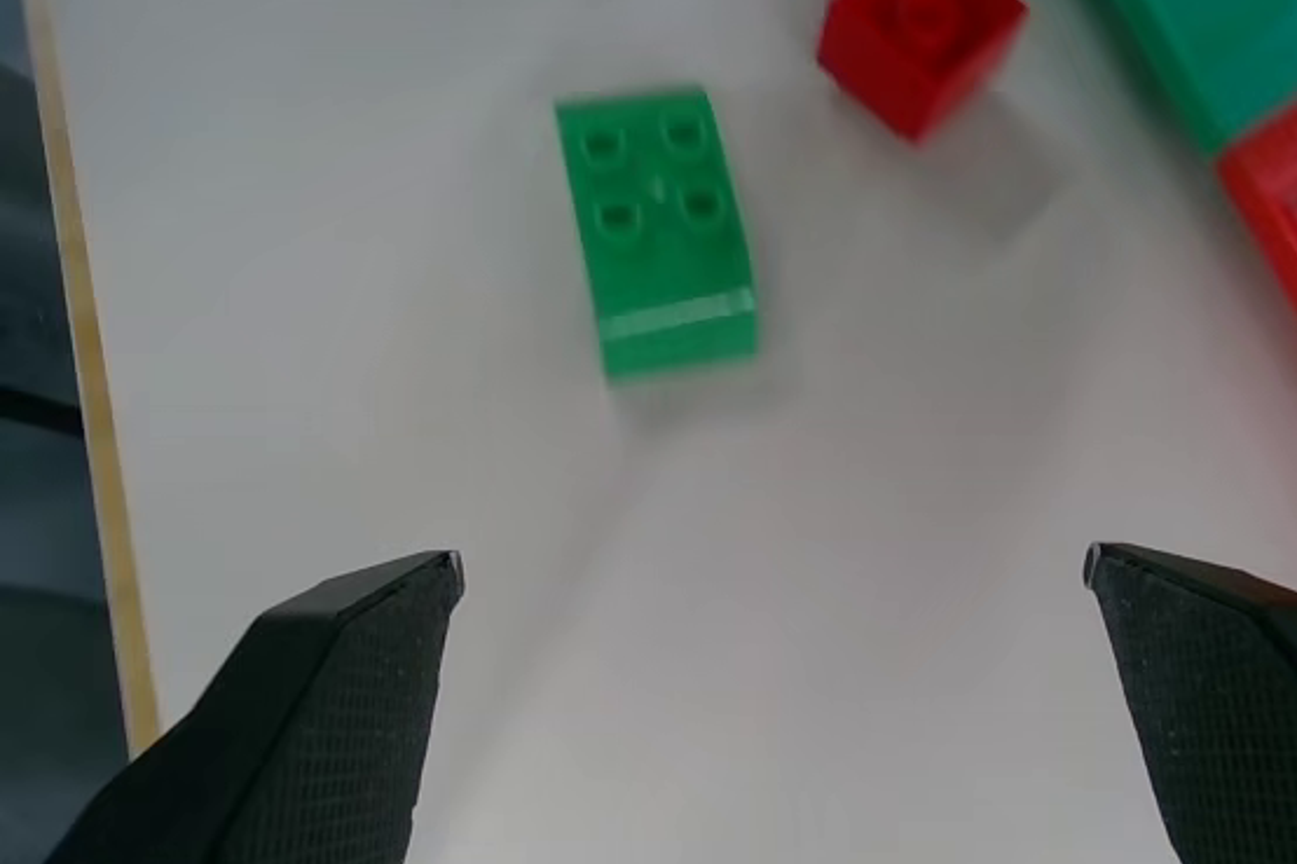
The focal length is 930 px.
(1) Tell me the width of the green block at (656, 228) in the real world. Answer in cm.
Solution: ~3.1 centimetres
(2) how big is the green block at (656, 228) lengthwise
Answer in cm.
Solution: ~5.5 centimetres
